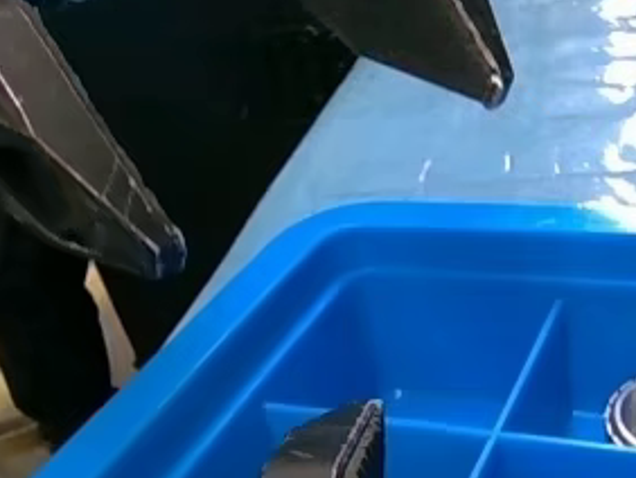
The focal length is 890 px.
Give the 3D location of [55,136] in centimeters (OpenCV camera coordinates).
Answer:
(-2.7, -1.1, 10.0)

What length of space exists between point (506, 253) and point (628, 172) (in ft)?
0.54

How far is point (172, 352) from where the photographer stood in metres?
0.19

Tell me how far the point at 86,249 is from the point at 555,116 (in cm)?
35.1

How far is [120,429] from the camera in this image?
6.63 inches

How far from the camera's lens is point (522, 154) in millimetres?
388

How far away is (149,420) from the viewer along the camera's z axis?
0.17m

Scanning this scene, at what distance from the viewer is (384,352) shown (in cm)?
22.9

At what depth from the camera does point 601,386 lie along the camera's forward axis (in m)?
0.20

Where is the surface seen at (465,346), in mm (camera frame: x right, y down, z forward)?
(37, 27, 218)

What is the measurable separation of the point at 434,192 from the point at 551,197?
51mm

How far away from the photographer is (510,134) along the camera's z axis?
41.3cm

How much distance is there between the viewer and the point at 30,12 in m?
0.11

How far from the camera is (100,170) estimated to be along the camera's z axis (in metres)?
0.10

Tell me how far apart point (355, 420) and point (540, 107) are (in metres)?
0.37

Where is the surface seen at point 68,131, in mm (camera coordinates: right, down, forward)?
(-26, -11, 101)
